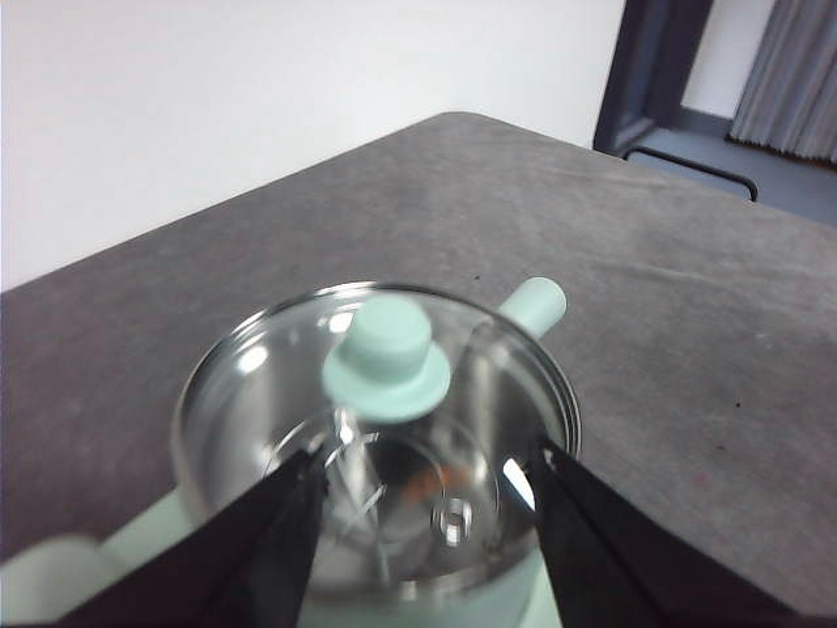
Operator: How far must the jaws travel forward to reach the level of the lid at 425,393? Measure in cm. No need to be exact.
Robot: I'd say 10 cm.
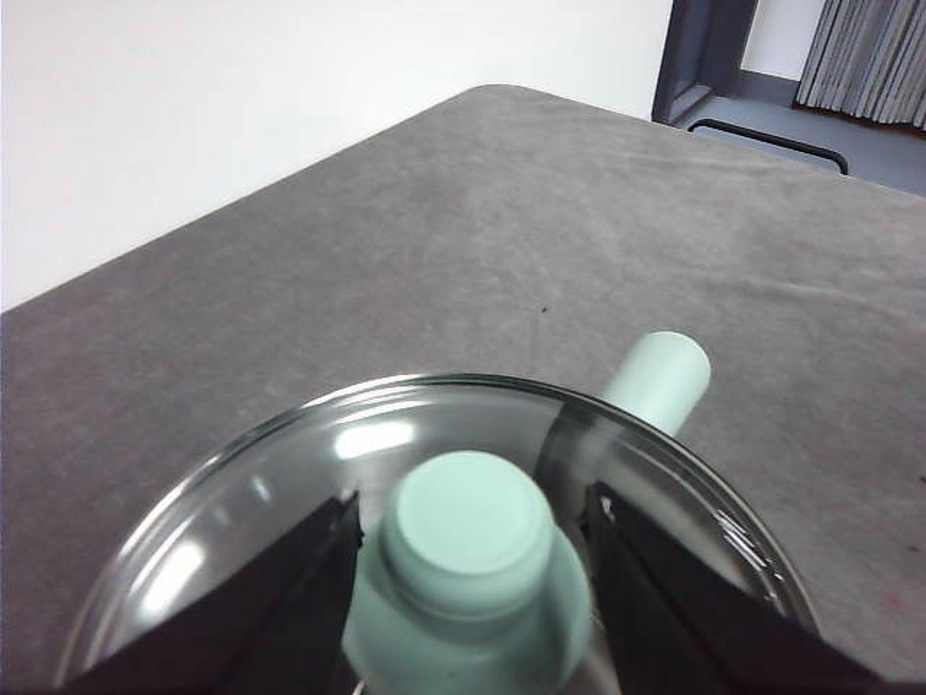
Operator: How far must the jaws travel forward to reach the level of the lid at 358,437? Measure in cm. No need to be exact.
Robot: I'd say 6 cm.
